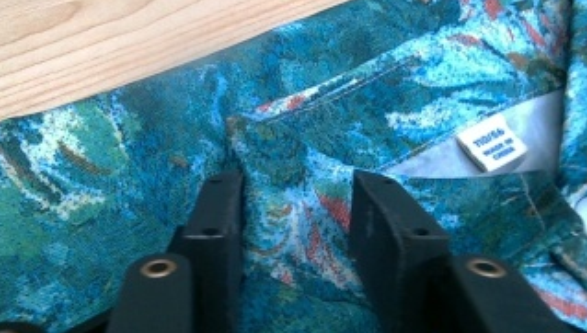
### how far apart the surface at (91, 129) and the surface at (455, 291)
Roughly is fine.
Approximately 107 millimeters

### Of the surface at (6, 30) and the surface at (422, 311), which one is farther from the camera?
The surface at (6, 30)

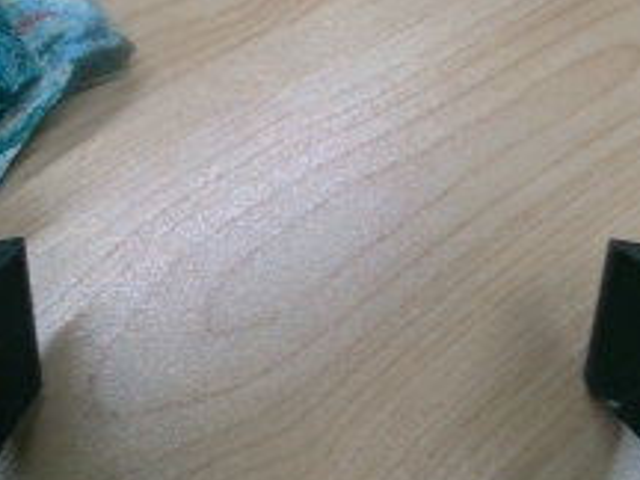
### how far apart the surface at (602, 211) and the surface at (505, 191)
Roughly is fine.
Approximately 17 millimeters

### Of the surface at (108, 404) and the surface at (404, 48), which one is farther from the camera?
The surface at (404, 48)

